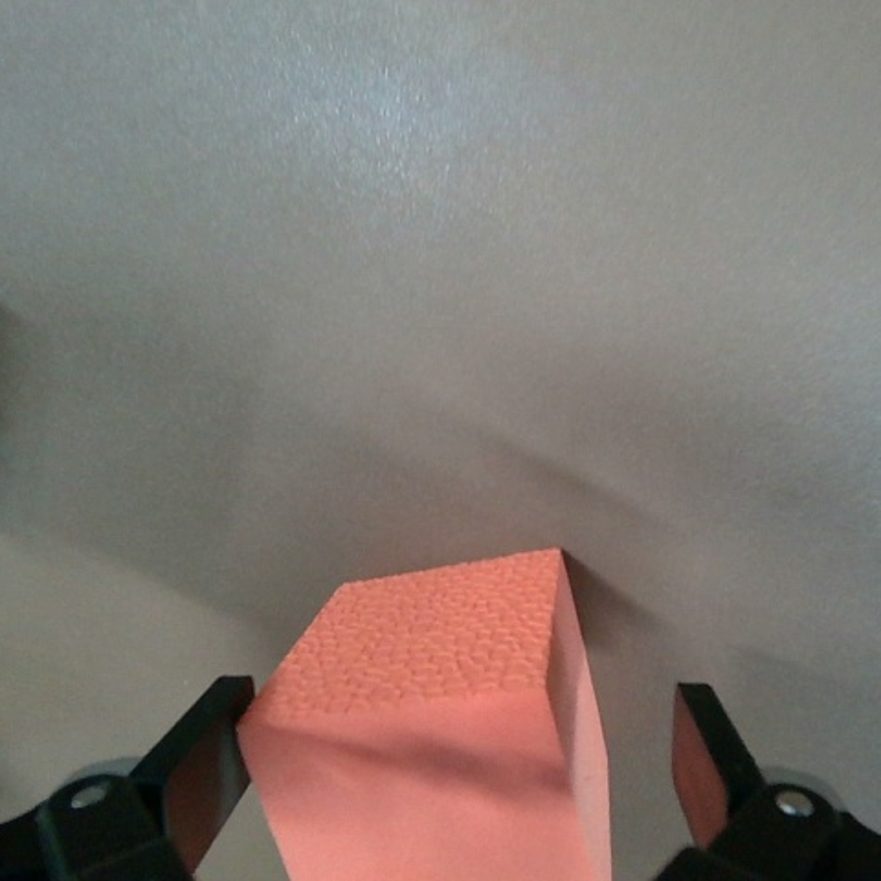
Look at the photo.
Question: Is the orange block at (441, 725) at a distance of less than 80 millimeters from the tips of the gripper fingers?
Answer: yes

